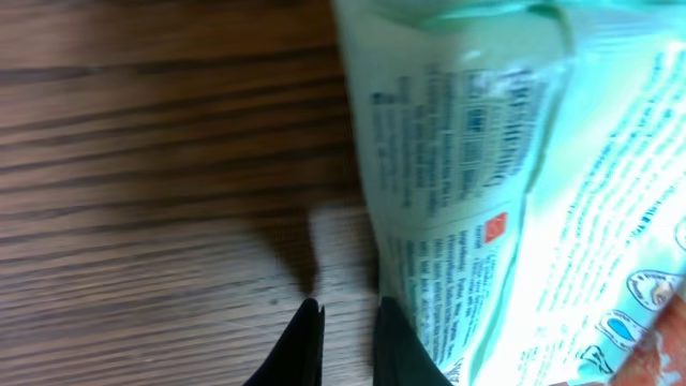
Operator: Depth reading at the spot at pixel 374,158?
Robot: 7.9 centimeters
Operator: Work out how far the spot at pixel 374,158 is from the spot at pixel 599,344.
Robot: 11.6 centimeters
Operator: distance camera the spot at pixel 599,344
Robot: 12.5 centimeters
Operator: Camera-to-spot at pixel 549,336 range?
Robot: 11.9 centimeters
